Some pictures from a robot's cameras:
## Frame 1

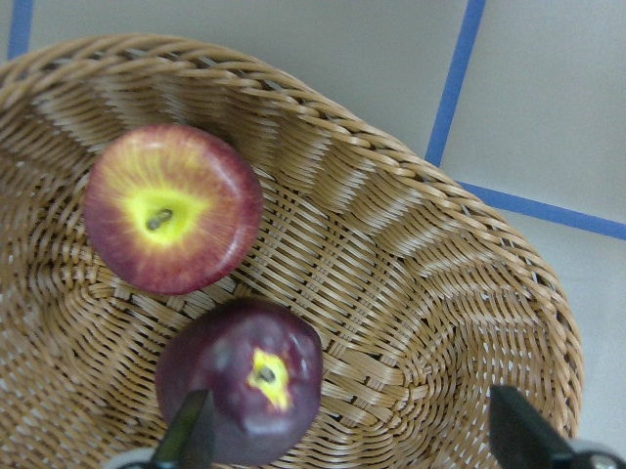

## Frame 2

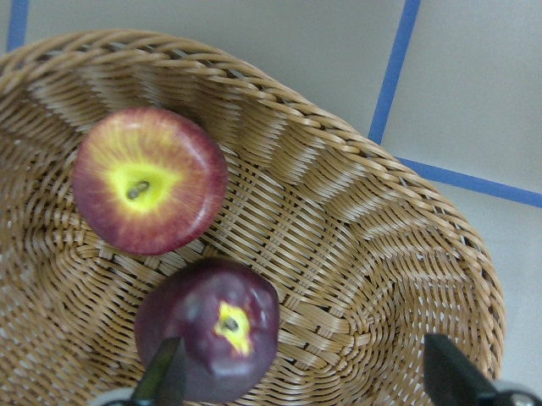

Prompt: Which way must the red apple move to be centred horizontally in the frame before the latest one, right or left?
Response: Right

